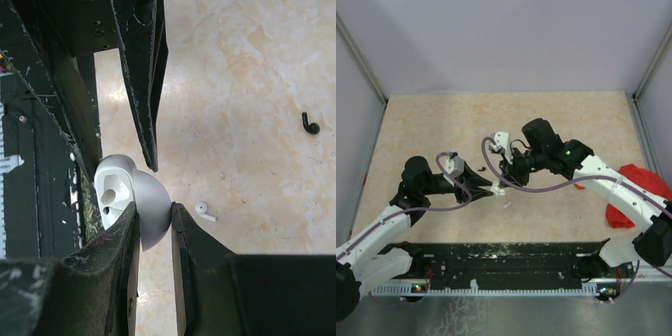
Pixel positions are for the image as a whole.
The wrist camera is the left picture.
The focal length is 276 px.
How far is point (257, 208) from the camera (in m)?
0.36
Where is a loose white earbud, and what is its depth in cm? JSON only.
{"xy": [204, 211], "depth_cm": 36.2}
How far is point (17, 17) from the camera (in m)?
0.10
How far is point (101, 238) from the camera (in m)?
0.09
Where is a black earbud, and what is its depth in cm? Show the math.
Pixel: (311, 126)
Endpoints: (302, 118), (317, 133)
Size in pixels = sqrt((317 - 302)^2 + (133 - 118)^2) = 21 px
Physical size: about 2.8 cm
Distance from the camera = focal length * physical size / size in pixels = 276 * 2.8 / 21 = 36.8 cm
